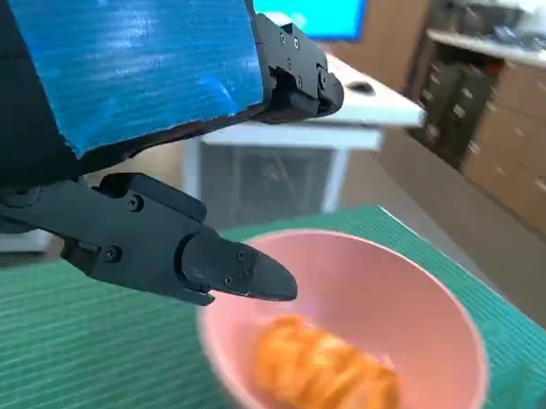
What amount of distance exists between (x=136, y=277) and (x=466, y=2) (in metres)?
3.315

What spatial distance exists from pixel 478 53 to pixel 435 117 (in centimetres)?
52.6

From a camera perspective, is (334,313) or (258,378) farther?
(334,313)

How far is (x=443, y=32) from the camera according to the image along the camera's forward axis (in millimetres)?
2829

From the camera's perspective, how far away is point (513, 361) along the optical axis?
1.166 feet

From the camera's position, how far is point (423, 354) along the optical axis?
0.283 meters

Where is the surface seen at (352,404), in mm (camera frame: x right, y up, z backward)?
(47, -120, -209)

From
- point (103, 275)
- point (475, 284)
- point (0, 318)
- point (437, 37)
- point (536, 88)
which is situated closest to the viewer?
point (103, 275)

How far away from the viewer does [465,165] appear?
8.098ft

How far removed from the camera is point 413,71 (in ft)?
9.956

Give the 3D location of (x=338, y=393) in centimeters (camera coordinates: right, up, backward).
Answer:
(3.9, -11.3, -21.0)

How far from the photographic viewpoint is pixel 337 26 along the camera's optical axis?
3.428 ft

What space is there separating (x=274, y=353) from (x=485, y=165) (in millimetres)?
2502

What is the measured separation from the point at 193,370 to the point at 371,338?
6.36 inches

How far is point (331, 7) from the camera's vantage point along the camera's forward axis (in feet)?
3.299

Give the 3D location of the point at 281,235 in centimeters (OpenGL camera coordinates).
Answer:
(0.8, -2.8, -32.8)

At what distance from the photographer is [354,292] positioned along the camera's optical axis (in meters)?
0.344

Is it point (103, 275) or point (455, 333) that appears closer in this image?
point (103, 275)

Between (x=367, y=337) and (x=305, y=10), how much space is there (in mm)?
935

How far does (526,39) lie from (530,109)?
0.518 metres

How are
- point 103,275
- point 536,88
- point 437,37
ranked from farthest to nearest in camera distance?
point 437,37, point 536,88, point 103,275

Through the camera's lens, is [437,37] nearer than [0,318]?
No

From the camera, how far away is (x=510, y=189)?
2114 mm
